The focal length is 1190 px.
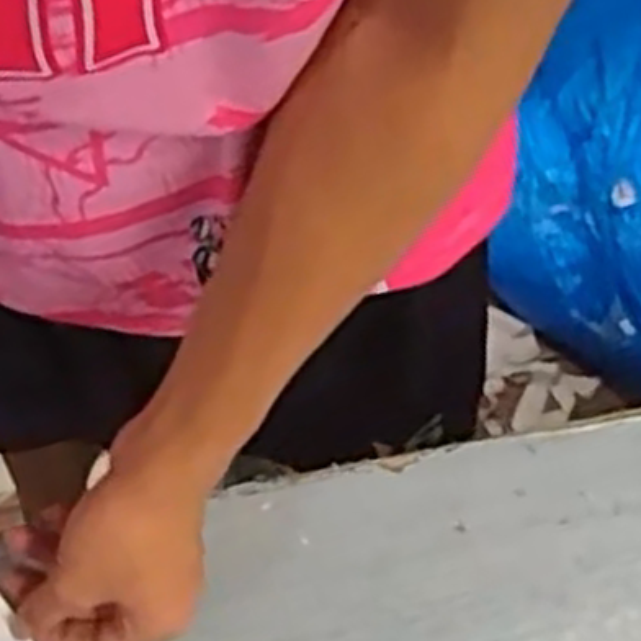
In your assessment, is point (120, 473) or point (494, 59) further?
point (120, 473)

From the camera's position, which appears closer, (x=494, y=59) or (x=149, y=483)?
(x=494, y=59)

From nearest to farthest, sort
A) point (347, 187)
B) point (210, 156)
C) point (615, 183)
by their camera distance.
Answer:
point (347, 187)
point (210, 156)
point (615, 183)

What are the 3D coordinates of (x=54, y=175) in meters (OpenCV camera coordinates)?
(-0.104, -0.056, 0.456)

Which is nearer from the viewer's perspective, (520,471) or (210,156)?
(210,156)

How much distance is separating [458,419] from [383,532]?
0.705 feet

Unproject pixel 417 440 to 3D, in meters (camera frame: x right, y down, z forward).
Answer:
(0.061, 0.076, 0.762)

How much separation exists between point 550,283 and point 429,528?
777mm

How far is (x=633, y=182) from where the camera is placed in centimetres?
124.9

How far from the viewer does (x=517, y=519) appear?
0.597 metres

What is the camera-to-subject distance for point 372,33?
0.353 meters

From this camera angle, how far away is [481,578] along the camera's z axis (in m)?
0.588

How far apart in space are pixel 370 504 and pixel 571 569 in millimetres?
101

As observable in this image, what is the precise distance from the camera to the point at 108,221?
47.9cm

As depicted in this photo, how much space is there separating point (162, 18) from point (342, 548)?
13.02 inches

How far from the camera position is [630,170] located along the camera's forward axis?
125.3 centimetres

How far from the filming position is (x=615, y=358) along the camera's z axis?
4.291ft

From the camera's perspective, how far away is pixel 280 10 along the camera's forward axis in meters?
0.313

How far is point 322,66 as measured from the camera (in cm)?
37.2

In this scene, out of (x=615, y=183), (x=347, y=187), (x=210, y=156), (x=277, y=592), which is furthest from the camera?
(x=615, y=183)

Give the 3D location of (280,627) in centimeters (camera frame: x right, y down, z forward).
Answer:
(-2.0, 14.8, 57.7)

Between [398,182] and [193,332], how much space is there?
126 mm
